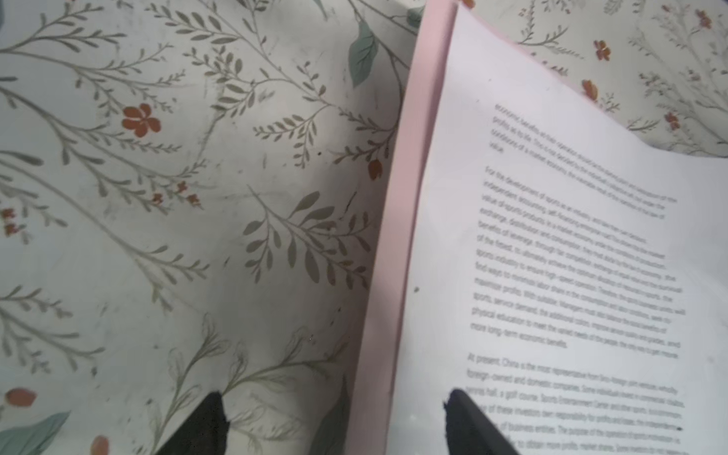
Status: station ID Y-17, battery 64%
Depth estimate for the top sheet at (581,229), please. No need to be exact.
Answer:
195 millimetres
Is it more than 200 millimetres from the camera to the spot at (701,125)?
Answer:
yes
Between the spot at (20,330) and the spot at (98,104), what's closest to the camera?
Answer:
the spot at (20,330)
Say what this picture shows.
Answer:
A printed page of English text with a pink strip along its left side lies on a pale surface patterned with leaves and flowers.
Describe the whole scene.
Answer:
A pale surface printed with leafy sprigs and small reddish-brown flowers fills the left side and the background. On the right lies white paper covered in paragraphs of black text, with a pink edge along its left side. Two blurry dark tips poke into view at the bottom.
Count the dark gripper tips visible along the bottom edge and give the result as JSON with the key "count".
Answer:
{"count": 2}
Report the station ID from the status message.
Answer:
Y-17
